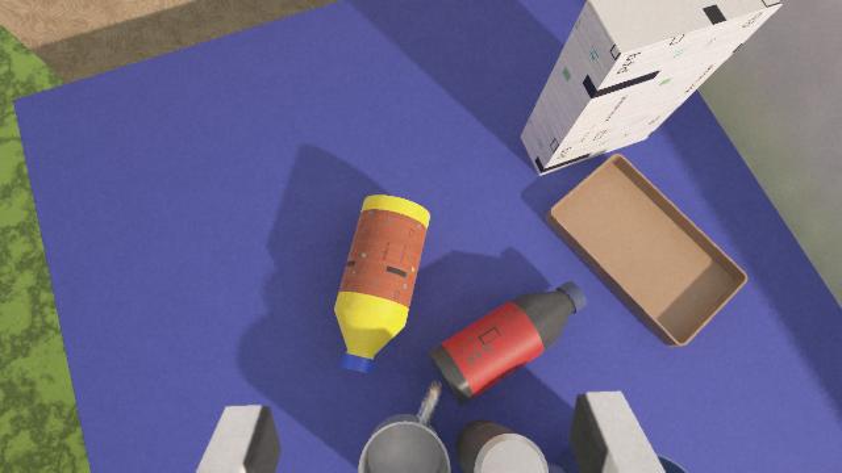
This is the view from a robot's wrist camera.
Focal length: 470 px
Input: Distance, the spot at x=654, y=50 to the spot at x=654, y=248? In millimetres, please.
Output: 241
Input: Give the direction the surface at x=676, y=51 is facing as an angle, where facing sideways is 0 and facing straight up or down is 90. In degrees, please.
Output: 0
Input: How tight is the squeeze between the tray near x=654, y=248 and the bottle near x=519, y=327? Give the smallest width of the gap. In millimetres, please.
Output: 42
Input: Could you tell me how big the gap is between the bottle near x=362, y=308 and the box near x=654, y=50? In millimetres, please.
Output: 142
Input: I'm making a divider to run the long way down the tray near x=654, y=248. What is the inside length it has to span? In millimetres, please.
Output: 186
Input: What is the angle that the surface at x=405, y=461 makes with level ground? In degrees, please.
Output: 0
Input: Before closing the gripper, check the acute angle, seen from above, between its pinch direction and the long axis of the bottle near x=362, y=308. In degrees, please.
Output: 75
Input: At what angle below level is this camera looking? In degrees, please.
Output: 73
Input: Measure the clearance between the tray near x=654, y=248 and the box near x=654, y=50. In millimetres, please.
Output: 11
